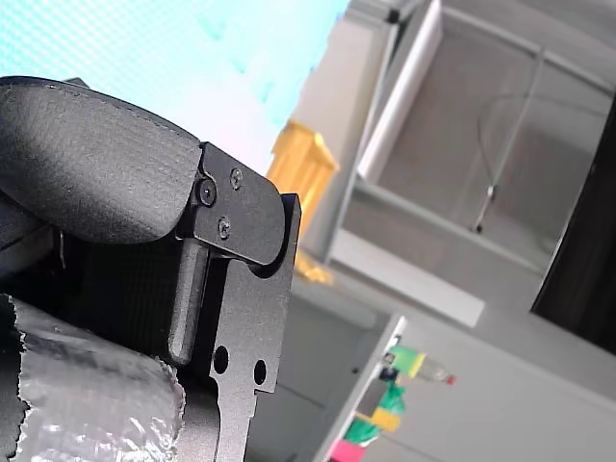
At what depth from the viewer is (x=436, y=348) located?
4.920 feet

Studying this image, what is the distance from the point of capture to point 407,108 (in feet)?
5.70

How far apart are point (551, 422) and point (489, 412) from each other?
0.16m

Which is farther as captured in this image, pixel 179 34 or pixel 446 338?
pixel 446 338

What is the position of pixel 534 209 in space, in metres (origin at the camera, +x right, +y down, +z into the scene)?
(0.634, 0.041, 1.625)

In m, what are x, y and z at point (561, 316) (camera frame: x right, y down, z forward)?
(0.642, 0.279, 1.437)

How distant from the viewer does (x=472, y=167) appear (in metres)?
1.69

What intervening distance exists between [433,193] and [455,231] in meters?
0.14

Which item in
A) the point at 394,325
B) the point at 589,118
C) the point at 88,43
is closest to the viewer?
the point at 88,43

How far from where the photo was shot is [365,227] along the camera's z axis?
169.1 cm

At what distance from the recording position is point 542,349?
1503 millimetres

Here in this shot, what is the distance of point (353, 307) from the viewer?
122.0 cm

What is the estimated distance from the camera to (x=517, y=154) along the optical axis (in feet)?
5.46

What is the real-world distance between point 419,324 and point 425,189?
356 mm

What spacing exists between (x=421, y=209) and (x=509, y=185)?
0.828ft

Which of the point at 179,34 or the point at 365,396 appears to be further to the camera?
the point at 365,396

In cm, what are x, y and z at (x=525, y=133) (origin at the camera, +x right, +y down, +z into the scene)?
(62.7, -15.0, 167.2)

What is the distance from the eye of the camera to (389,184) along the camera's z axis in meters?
1.73

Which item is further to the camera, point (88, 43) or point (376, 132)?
point (376, 132)

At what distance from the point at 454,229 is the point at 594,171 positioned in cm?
37.3

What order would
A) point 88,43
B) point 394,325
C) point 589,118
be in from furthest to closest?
point 589,118, point 394,325, point 88,43

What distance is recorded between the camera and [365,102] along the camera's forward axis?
147.8 centimetres

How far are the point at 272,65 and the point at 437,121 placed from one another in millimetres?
1360
